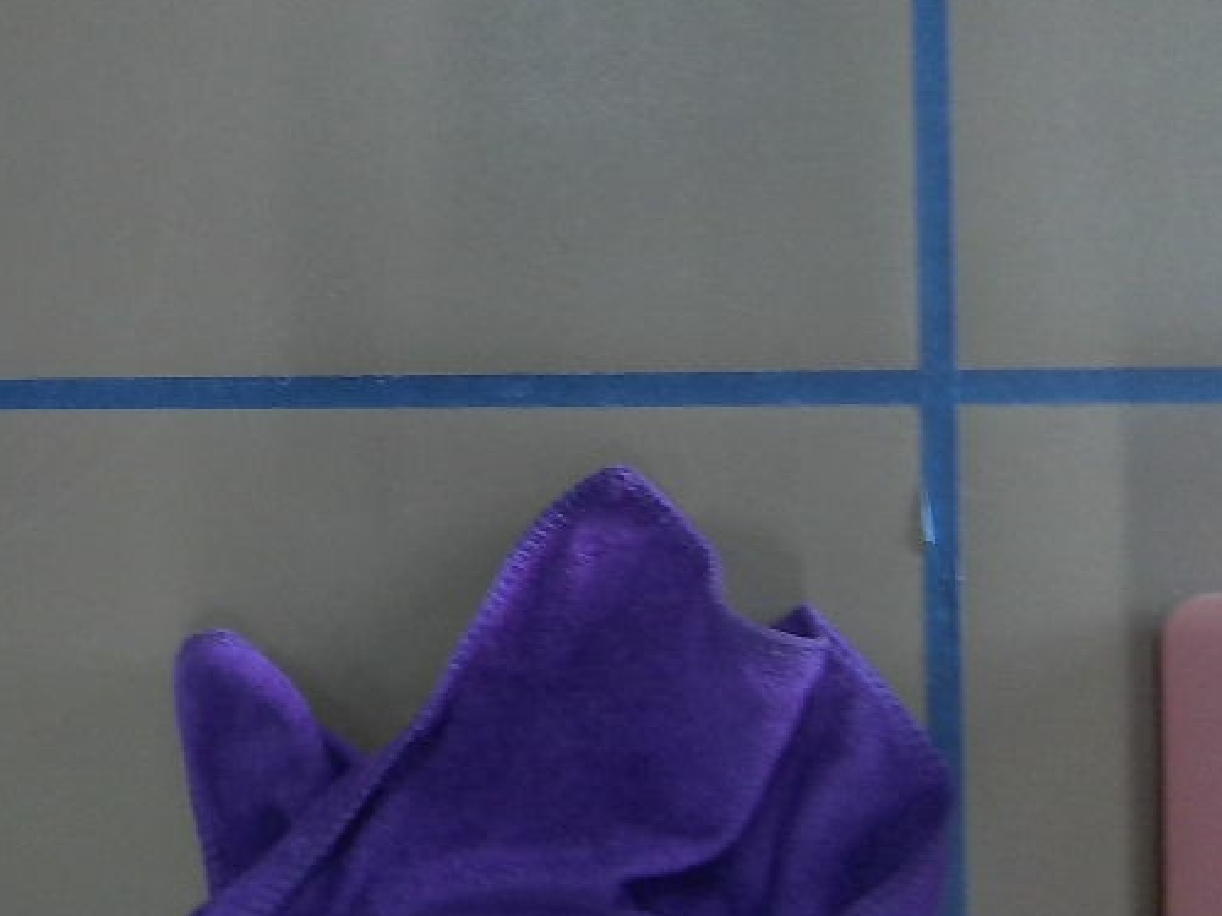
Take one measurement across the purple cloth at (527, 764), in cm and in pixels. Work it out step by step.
True size: about 21.8 cm
Opposite edges: (184, 764), (944, 764)
Apparent size = 944 - 184 = 760 px
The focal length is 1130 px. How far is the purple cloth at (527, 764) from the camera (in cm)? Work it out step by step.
Distance = focal length * true size / apparent size = 1130 * 21.8 / 760 = 32.4 cm
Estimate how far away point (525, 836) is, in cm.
31.7
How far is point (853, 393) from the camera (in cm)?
32.6
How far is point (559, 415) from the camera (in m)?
0.34
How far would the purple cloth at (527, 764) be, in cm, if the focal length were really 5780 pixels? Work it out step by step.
Distance = focal length * true size / apparent size = 5780 * 21.8 / 760 = 165.8 cm
